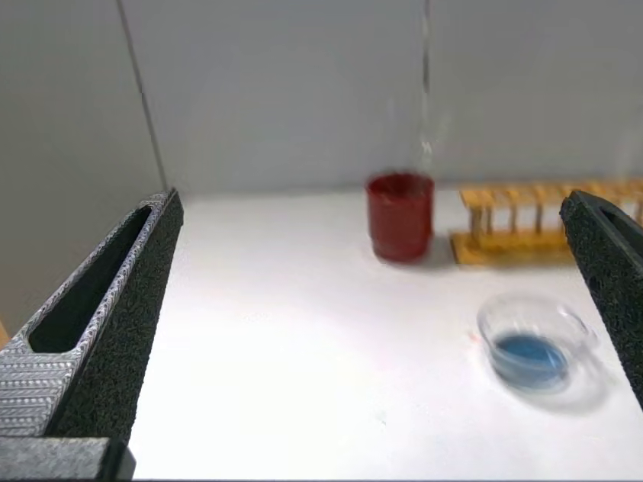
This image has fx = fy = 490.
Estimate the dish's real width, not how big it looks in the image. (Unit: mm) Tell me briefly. The dish: about 97 millimeters.
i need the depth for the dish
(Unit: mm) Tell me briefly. It's 467 millimeters away.
